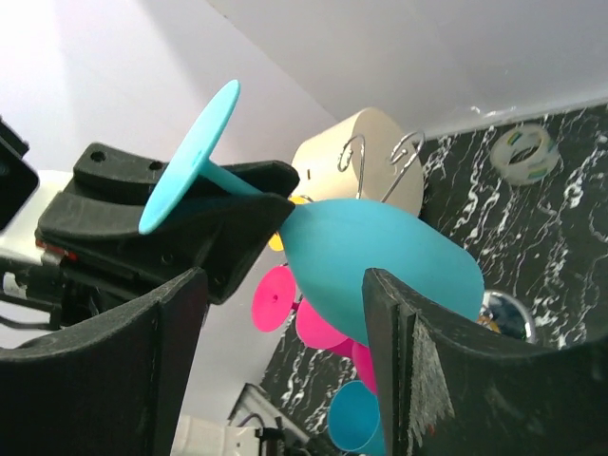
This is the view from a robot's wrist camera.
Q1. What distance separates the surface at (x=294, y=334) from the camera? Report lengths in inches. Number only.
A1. 35.9

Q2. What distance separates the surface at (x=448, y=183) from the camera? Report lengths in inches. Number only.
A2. 30.6

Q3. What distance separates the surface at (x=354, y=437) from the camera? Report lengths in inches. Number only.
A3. 19.0

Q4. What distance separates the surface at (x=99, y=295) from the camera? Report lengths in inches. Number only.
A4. 10.1

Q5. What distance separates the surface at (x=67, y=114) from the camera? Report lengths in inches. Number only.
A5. 28.1

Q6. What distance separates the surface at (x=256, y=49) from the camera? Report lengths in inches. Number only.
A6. 36.0

